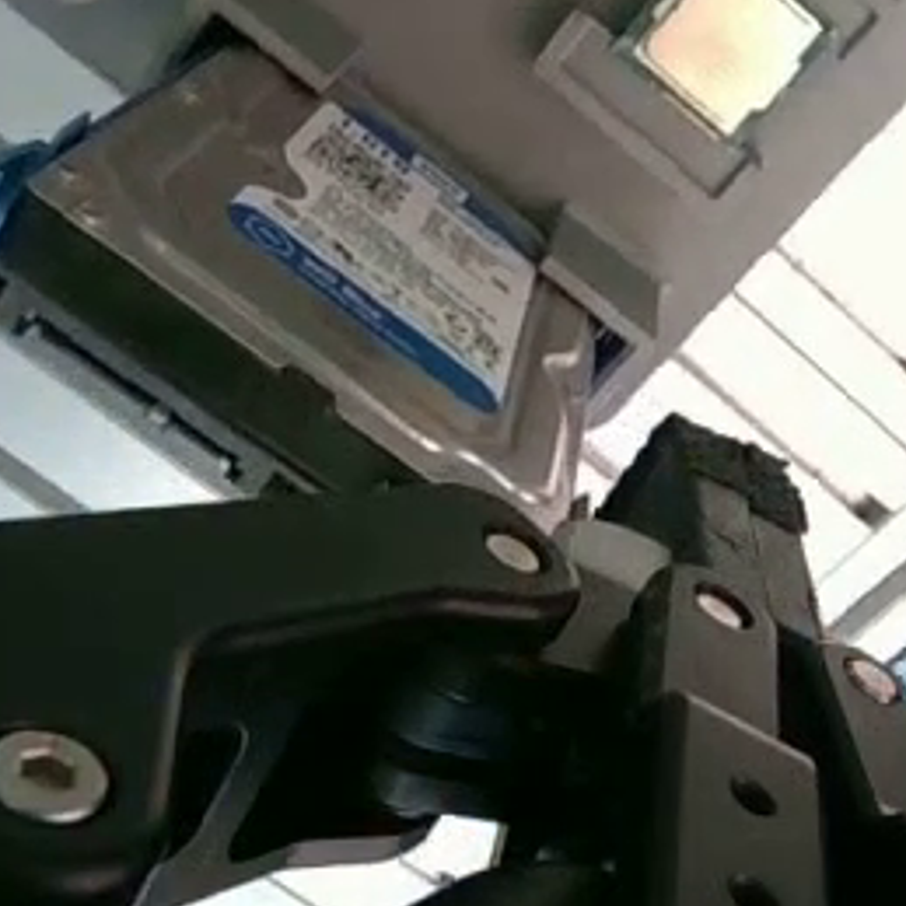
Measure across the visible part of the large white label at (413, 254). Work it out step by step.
Real size ~ 5.6 cm
Endpoints: (288, 162), (518, 332)
Size in pixels = sqrt((518 - 288)**2 + (332 - 162)**2) = 286 px
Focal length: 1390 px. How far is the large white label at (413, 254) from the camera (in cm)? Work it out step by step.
Distance = focal length * real size / size in pixels = 1390 * 5.6 / 286 = 27.2 cm
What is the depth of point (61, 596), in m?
0.087
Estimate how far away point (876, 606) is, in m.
0.417
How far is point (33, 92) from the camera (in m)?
0.346
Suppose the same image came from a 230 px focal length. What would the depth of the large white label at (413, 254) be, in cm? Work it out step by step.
Distance = focal length * real size / size in pixels = 230 * 5.6 / 286 = 4.5 cm
